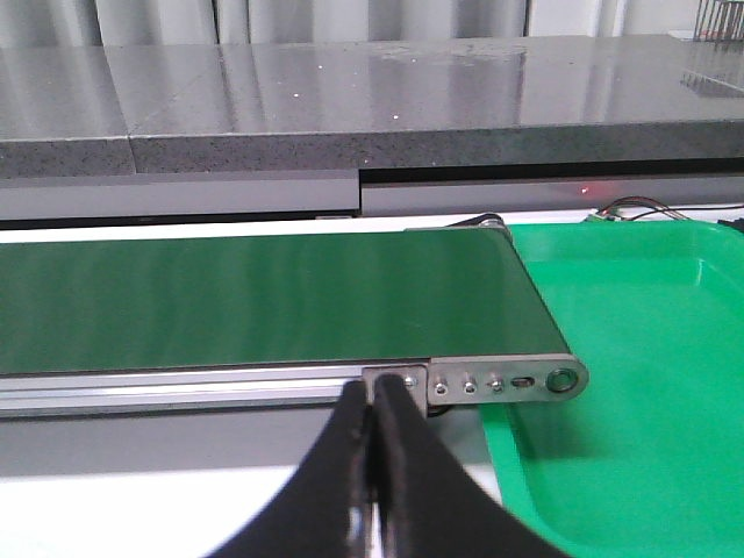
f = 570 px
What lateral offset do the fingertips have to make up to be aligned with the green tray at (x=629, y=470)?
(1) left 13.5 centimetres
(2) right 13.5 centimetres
(2)
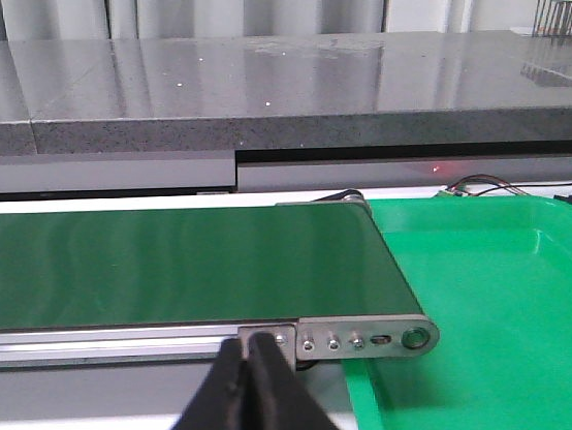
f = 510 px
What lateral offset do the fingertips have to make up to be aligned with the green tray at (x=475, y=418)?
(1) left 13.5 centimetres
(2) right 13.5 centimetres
(2)
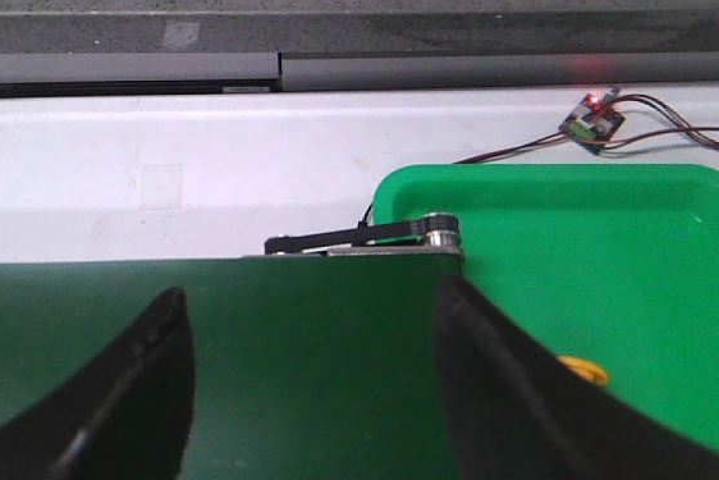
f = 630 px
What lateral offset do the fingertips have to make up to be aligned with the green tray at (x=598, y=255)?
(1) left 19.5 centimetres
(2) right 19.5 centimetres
(2)
